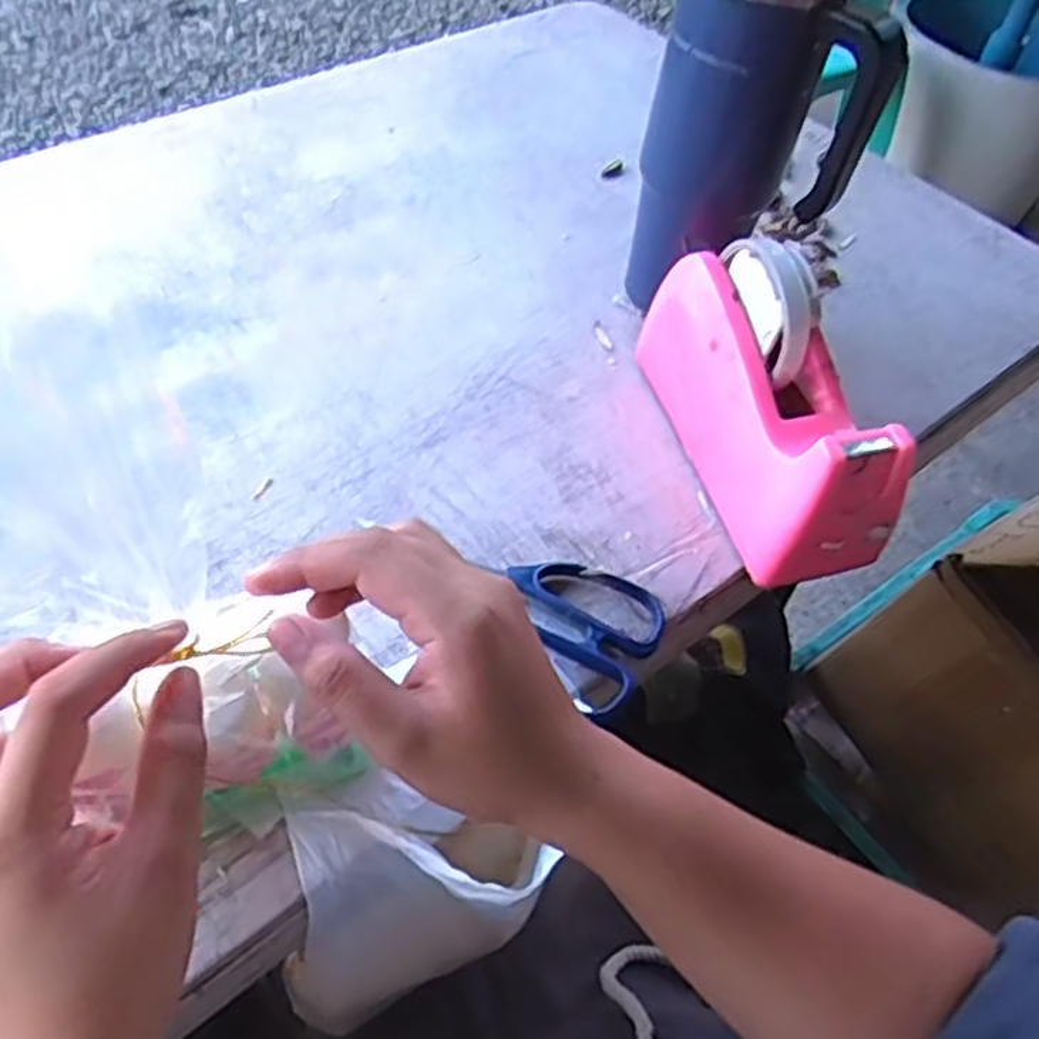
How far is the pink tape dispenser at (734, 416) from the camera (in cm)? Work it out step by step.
Opposite edges: (694, 253), (862, 566)
Physical size ≈ 19.5 cm
Apparent size = √((862 − 694)² + (566 − 253)²) = 355 px
Focal length ≈ 910 px
Depth = focal length × physical size ÷ apparent size = 910 × 19.5 ÷ 355 = 50.0 cm
